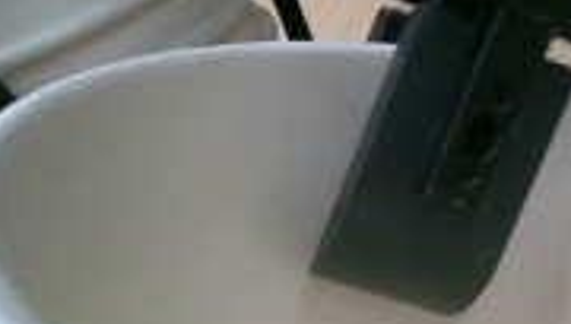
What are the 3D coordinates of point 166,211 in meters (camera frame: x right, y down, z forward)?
(-0.013, 0.006, 0.080)

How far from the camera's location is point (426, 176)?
0.082 meters

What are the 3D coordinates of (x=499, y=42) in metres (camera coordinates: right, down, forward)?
(0.026, -0.014, 0.081)

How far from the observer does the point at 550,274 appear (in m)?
0.089

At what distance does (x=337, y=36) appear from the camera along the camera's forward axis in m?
0.372

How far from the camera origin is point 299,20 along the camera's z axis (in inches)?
7.62

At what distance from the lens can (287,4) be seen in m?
0.192

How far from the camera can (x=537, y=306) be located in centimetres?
9.0

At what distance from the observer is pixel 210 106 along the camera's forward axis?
0.274 ft

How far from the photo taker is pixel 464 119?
7.8 cm

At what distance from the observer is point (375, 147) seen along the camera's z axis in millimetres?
81

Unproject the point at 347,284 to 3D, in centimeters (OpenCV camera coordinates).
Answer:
(0.8, 1.6, 8.7)
